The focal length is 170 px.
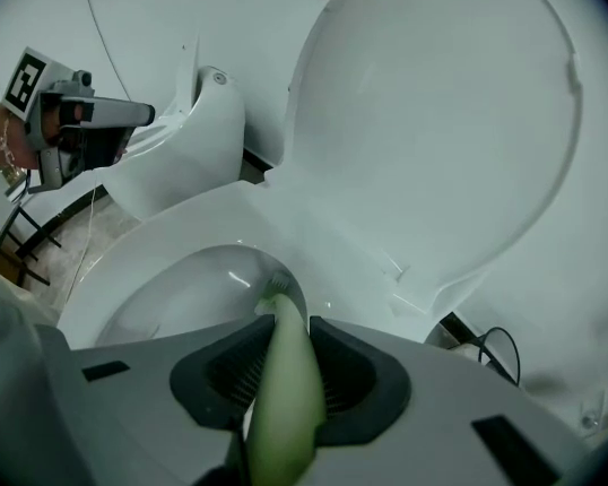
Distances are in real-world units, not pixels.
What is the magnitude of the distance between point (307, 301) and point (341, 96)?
269mm

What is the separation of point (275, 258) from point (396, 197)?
0.577 feet

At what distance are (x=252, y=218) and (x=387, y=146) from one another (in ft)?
0.659

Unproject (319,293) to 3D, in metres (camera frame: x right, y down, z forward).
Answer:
(0.019, 0.061, 0.203)

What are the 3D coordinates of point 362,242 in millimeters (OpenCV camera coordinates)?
(80, 0, 231)

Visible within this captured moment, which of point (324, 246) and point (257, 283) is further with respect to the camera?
point (257, 283)

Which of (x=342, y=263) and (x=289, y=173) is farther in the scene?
(x=289, y=173)

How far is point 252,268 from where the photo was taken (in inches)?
11.39

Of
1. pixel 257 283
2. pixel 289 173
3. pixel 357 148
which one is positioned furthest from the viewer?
pixel 257 283

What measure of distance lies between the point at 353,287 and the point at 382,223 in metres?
0.095

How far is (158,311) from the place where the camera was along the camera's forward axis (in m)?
0.245

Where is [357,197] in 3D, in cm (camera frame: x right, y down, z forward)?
(7.7, -6.5, 23.5)

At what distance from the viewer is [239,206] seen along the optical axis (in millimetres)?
234

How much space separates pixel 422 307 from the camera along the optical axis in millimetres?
167

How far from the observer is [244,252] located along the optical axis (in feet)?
0.812

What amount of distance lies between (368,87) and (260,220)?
0.227 m

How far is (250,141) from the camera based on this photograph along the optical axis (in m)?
0.909

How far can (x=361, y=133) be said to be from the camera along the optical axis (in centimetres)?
19.3

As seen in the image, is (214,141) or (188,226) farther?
(214,141)

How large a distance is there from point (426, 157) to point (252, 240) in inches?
9.41

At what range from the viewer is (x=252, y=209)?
0.777 ft

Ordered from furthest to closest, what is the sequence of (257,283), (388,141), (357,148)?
(257,283)
(357,148)
(388,141)

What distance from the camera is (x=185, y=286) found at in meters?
0.274
